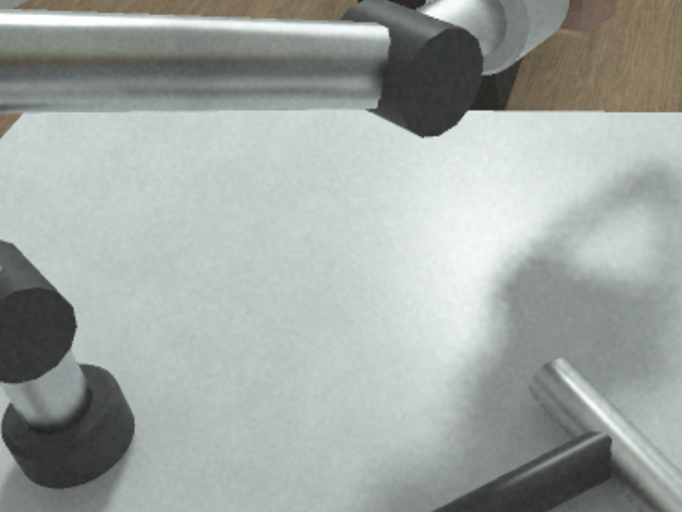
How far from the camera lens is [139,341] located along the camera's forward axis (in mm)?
619

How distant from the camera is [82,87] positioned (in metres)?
0.402

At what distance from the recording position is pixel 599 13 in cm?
58.0

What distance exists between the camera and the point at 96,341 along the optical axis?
62.6cm

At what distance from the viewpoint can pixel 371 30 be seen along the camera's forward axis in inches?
18.80

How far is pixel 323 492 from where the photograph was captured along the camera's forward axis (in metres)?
0.504

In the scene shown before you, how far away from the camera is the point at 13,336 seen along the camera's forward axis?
46.2cm
